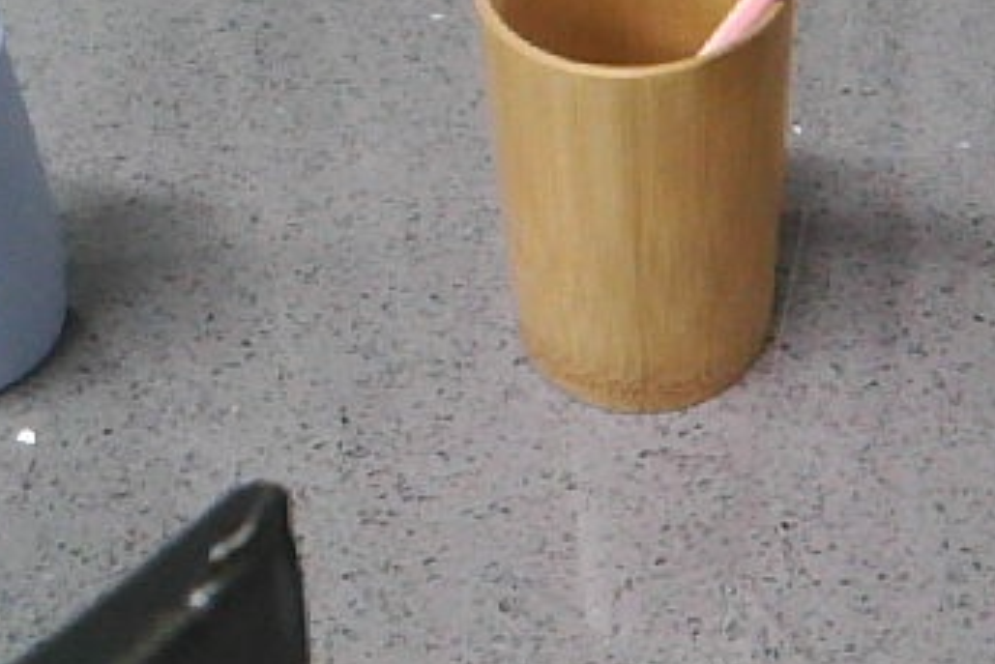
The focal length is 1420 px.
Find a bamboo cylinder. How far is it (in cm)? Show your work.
Pixel: (636, 146)
Edge pixels: (496, 164), (784, 127)
Span in the image = √((784 − 496)² + (164 − 127)²) = 290 px
Real span ≈ 7.4 cm
Distance = focal length × real span ÷ span in the image = 1420 × 7.4 ÷ 290 = 36.2 cm
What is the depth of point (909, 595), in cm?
37.2
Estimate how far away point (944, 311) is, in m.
0.44
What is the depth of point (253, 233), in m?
0.47
